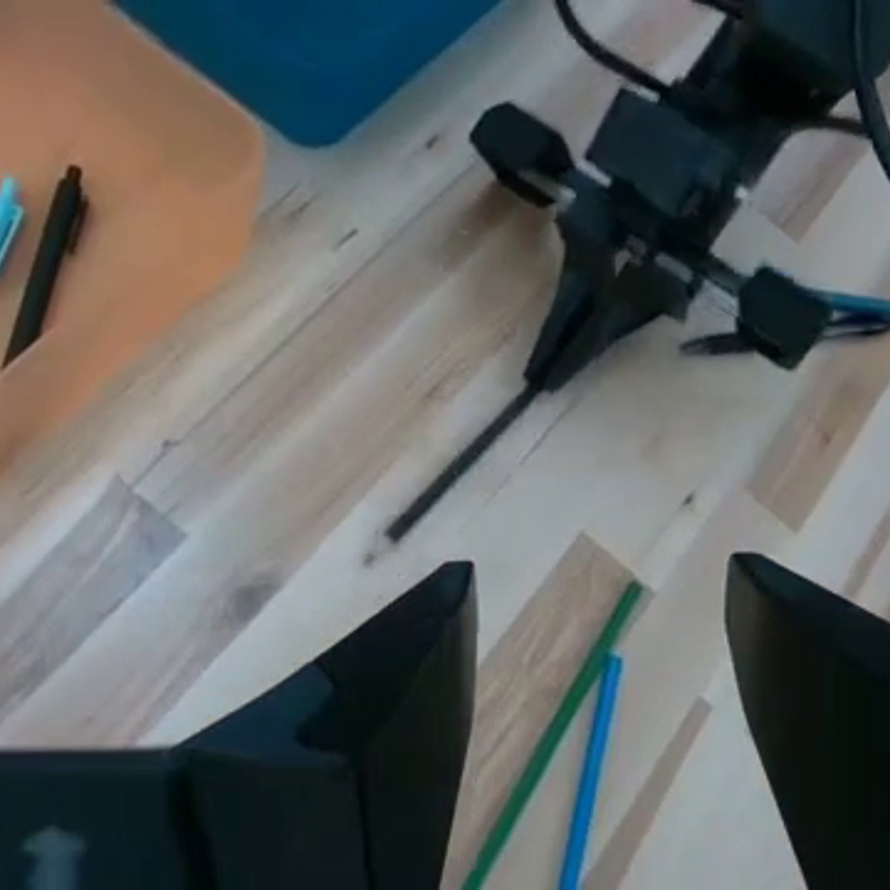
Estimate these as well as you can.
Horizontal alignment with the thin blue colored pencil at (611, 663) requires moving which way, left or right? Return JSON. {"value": "right"}
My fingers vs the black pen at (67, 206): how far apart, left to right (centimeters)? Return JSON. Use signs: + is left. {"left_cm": 21.8}
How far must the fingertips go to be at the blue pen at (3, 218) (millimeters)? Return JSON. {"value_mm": 361}
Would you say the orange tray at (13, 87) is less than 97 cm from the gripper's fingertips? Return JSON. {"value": true}
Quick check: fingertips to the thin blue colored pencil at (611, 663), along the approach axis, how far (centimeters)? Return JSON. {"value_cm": 21.4}
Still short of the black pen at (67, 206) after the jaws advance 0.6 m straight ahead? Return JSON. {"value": false}
